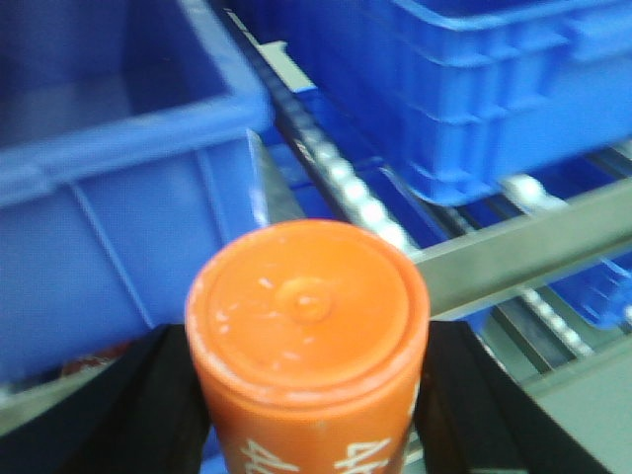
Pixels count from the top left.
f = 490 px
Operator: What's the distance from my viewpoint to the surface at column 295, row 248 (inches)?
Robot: 3.8 in
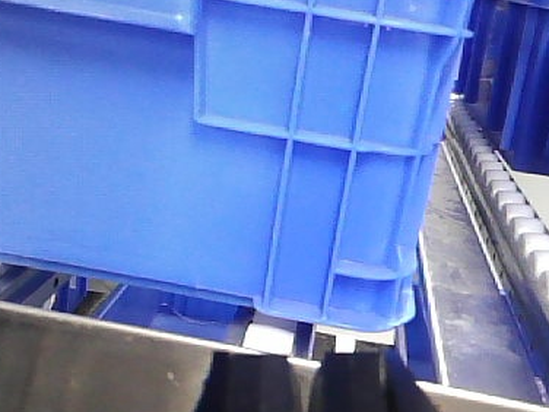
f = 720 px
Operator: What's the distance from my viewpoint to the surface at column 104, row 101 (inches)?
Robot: 11.6 in
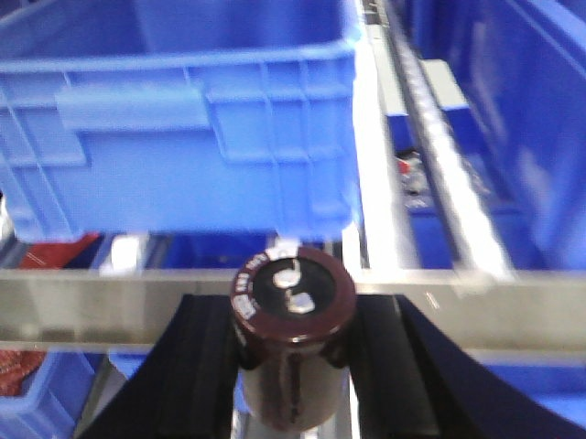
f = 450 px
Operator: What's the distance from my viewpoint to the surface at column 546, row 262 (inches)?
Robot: 15.2 in
